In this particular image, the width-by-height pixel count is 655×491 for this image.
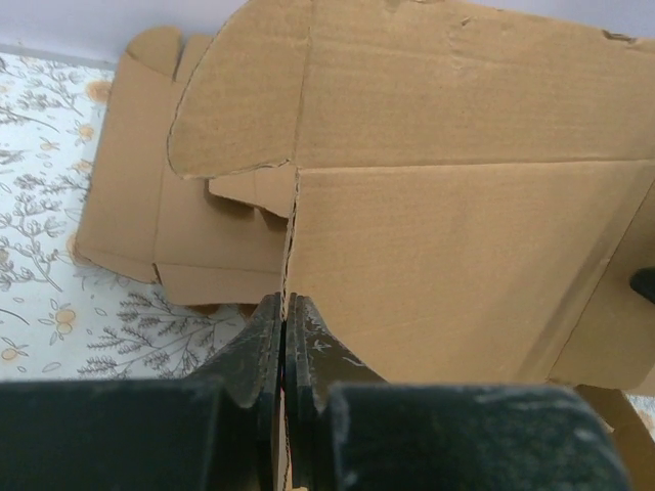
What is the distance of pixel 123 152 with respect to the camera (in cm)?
39.4

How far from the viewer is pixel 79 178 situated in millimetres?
382

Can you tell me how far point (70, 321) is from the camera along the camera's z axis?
0.31 meters

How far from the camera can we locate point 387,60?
15.6 cm

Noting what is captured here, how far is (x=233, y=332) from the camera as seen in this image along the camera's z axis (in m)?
0.35

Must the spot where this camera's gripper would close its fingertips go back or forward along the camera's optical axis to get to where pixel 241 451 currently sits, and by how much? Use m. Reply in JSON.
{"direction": "back", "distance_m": 0.101}

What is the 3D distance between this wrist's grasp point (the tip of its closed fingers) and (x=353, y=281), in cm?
5.5

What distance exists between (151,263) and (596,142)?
12.18 inches

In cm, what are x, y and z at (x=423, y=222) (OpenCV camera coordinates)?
(4.3, -1.0, 20.5)

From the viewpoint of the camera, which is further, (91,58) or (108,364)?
(91,58)

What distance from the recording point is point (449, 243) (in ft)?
0.72

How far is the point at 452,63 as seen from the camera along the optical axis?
0.17 m

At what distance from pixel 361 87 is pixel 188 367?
0.25m

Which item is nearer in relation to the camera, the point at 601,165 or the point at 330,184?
the point at 330,184

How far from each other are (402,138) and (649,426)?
0.46 metres

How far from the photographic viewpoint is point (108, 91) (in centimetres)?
45.7

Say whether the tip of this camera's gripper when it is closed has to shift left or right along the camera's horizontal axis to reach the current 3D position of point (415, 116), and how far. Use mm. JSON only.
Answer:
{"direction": "right", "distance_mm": 46}

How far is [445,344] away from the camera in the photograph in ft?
0.86

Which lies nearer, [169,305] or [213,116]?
[213,116]

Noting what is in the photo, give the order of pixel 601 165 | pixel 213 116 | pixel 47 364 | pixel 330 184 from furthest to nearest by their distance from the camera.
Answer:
pixel 47 364 → pixel 601 165 → pixel 330 184 → pixel 213 116

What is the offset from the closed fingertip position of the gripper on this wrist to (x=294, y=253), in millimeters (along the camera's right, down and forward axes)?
(-1, -17, 23)

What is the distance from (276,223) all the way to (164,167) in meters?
0.12

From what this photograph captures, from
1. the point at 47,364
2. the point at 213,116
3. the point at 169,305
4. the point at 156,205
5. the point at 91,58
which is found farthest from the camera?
the point at 91,58

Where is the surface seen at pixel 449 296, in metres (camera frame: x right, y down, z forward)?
(0.066, 0.027, 0.243)

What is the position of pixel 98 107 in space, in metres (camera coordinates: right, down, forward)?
(-0.238, -0.143, 0.440)

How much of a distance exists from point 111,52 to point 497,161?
1.573 feet

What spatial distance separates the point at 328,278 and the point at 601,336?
0.820 feet
